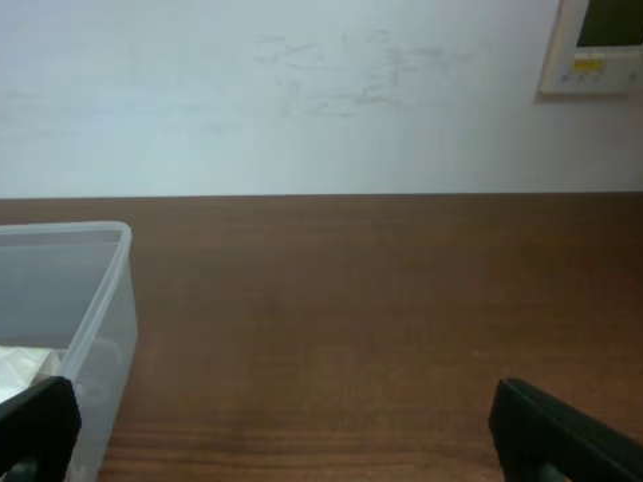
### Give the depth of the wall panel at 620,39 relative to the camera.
56.4 cm

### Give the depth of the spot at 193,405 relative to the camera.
29.9 cm

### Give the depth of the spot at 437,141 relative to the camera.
61.9 cm

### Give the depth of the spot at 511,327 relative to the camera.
39.3 cm

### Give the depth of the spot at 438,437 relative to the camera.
29.1 cm

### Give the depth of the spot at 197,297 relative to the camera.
40.8 cm

